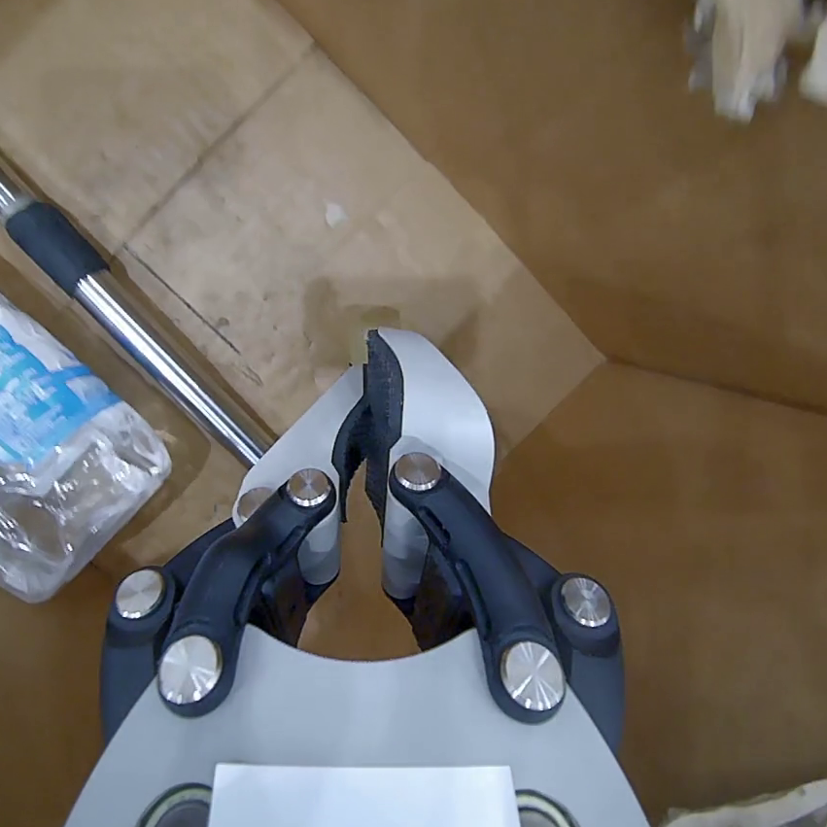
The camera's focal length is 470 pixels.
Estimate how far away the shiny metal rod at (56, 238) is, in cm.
17.2
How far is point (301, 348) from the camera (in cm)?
20.4
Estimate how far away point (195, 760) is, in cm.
6.6
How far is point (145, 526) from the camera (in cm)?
20.3
